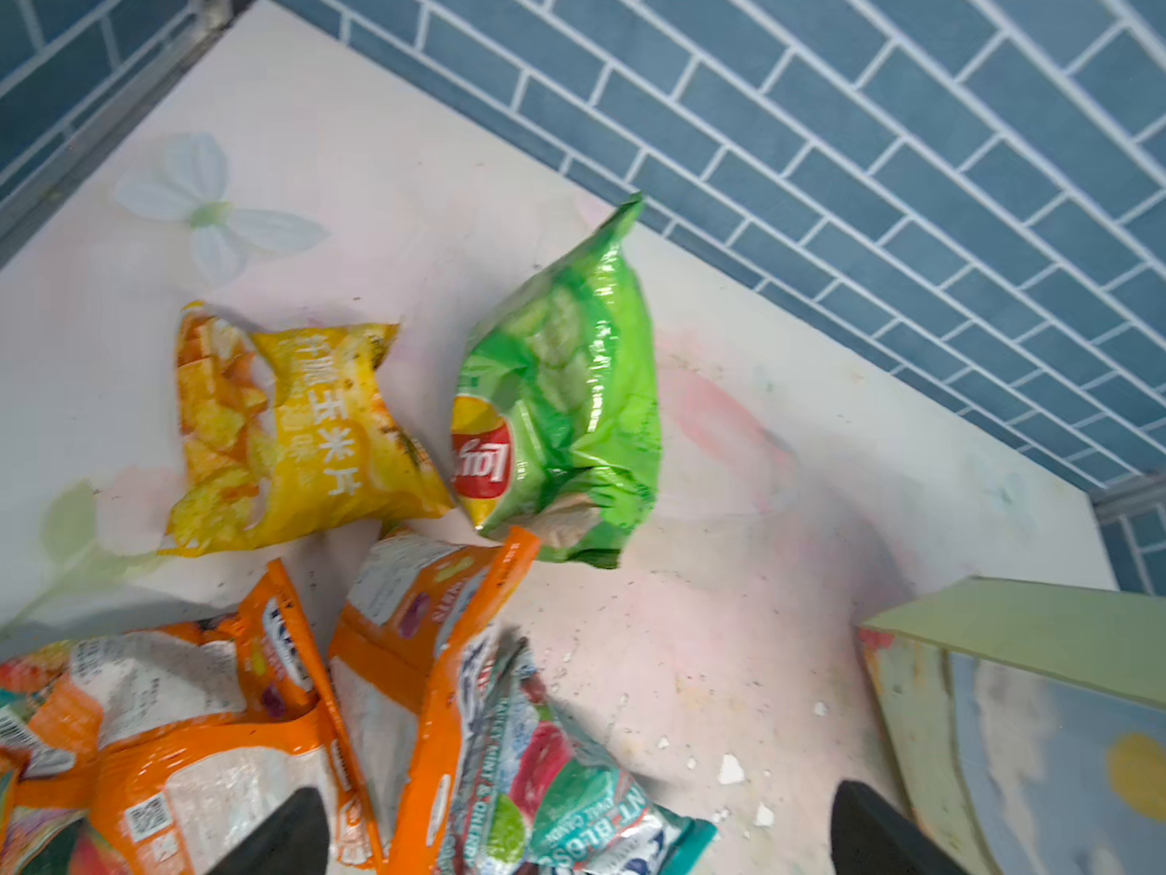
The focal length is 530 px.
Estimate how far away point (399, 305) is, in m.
0.374
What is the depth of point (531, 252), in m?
0.449
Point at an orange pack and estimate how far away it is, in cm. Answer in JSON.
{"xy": [415, 645], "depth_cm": 20.6}
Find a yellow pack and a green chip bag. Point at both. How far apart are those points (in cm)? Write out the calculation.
Yellow pack: pixel (303, 460), depth ~ 26.3 cm
Green chip bag: pixel (557, 417), depth ~ 27.8 cm
Offset in the image plane ~ 12.6 cm
Depth offset = 27.8 - 26.3 = 1.5 cm
Straight-line distance = sqrt(offset in the image plane**2 + depth offset**2) = sqrt(12.6**2 + 1.5**2) = 12.7 cm
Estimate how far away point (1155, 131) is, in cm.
42.4
